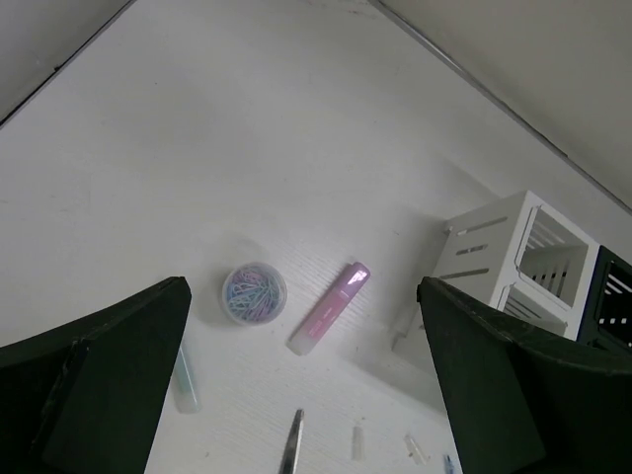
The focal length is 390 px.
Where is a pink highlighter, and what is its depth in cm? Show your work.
Pixel: (331, 308)
Endpoints: (294, 351), (362, 264)
Size in pixels = √((362 - 294)² + (351 - 264)²) = 110 px
Real size ≈ 12.0 cm
Depth = focal length × real size / size in pixels = 390 × 12.0 / 110 = 42.5 cm
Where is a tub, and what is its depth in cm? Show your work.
Pixel: (254, 293)
Endpoints: (222, 293), (286, 293)
Size in pixels = 286 - 222 = 64 px
Real size ≈ 5.9 cm
Depth = focal length × real size / size in pixels = 390 × 5.9 / 64 = 36.0 cm
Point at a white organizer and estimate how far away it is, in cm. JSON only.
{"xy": [513, 257], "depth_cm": 36.2}
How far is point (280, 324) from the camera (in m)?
0.411
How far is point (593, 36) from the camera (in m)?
0.465
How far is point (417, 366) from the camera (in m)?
0.450
